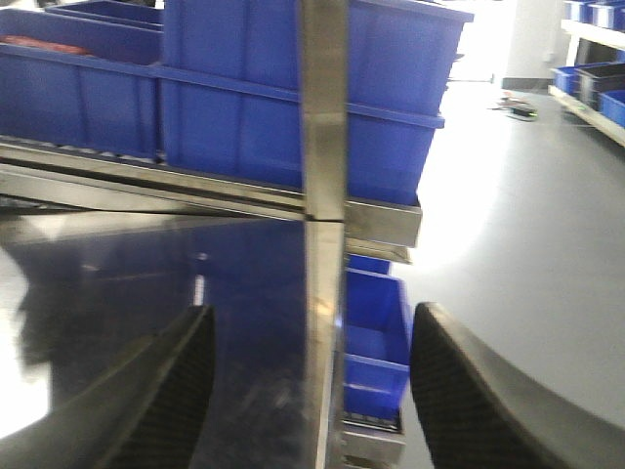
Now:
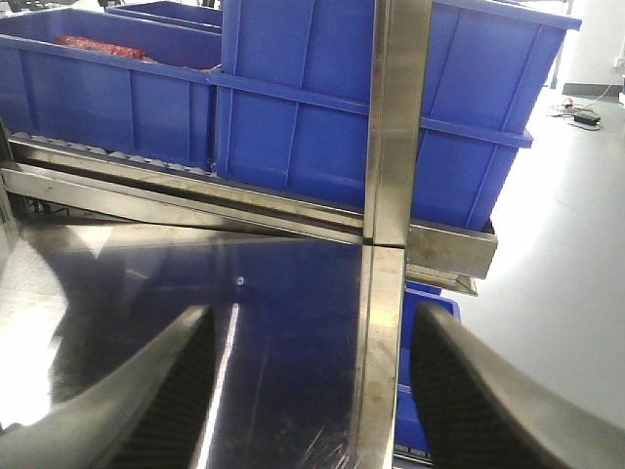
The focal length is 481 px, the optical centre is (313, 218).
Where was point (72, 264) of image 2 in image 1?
[30, 251]
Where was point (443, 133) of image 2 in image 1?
[371, 117]
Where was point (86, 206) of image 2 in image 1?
[39, 197]
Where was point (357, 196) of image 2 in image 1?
[298, 178]
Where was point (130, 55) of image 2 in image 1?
[73, 52]
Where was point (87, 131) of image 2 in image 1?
[36, 127]
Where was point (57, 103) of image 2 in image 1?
[4, 100]
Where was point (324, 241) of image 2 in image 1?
[270, 220]
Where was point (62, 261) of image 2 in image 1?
[20, 248]
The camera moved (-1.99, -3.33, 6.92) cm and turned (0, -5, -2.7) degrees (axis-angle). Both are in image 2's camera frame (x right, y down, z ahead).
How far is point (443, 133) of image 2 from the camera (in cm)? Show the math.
Match in image 1: (371, 117)
Lens distortion: small
With the camera's turn undone = (371, 117) rotated by (0, 5, 2.7) degrees = (419, 119)
Disparity in x = 419 − 443 = -24 px
Pixels from centre = 419 − 313 = 106 px
Depth = (focal length × move right − pixels from centre × move ahead) / disparity = (481 × (-1.99) − 106 × 6.92) / (-24) = (-957.19 − 733.52) / (-24) = -1690.71 / (-24) = 70.4 cm
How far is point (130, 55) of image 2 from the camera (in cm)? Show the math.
Match in image 1: (73, 52)
Lens distortion: small
With the camera's turn undone = (73, 52) rotated by (0, 5, 2.7) degrees = (131, 48)
Disparity in y = 48 − 55 = -7 px, too small to triangulate
Depth ≈ 103.8 cm
